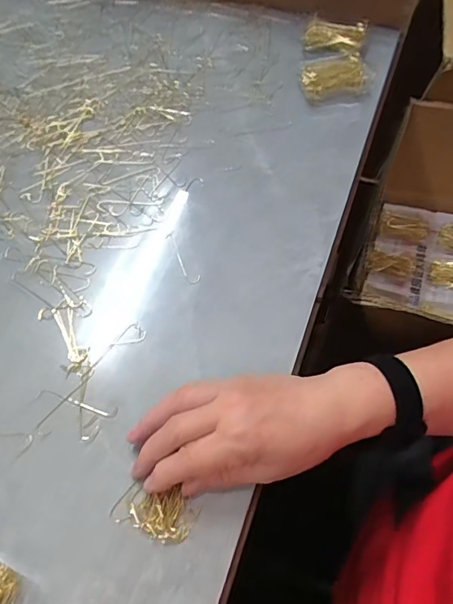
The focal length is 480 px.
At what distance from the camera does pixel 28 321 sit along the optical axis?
1.340 ft

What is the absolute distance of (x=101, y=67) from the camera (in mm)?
594

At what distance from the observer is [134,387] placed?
37.4 centimetres

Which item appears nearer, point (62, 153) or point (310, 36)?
point (62, 153)

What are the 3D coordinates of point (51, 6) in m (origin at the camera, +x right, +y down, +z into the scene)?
(-0.234, -0.395, 0.657)

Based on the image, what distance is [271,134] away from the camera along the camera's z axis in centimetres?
51.2

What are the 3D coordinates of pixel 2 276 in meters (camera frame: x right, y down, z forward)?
(-0.202, -0.023, 0.434)

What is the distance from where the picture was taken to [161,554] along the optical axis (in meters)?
0.310

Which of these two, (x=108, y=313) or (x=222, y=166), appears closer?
(x=108, y=313)

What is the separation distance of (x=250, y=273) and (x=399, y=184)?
1.409 feet

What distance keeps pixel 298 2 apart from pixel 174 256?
0.416 m

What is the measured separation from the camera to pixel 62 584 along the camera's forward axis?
0.306 metres

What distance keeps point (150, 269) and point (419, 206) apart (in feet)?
1.770

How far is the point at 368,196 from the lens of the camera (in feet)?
2.917

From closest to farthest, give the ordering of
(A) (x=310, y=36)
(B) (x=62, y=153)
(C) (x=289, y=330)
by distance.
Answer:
(C) (x=289, y=330) < (B) (x=62, y=153) < (A) (x=310, y=36)

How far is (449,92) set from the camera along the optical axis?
689mm

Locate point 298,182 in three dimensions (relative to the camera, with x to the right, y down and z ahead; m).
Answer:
(0.071, -0.119, 0.479)

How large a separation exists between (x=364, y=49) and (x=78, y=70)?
34.1cm

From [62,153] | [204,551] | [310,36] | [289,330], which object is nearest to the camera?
[204,551]

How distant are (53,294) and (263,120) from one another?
290mm

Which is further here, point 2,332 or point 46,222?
point 46,222

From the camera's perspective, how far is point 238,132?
524 mm

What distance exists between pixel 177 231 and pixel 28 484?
0.803 feet
